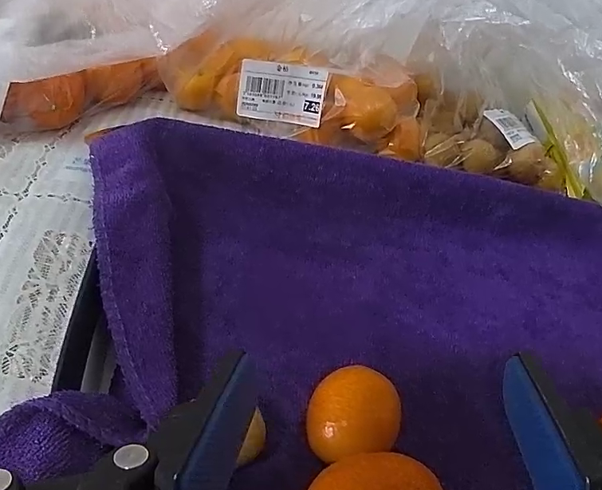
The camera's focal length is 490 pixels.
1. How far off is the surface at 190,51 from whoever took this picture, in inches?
It's about 11.1 inches away.
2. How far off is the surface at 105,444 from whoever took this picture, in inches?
It's about 4.9 inches away.
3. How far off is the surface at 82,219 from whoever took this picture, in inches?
It's about 8.8 inches away.
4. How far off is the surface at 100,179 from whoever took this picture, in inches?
It's about 7.7 inches away.
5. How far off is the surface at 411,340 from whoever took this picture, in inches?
It's about 8.2 inches away.
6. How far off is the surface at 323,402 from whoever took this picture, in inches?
It's about 6.0 inches away.
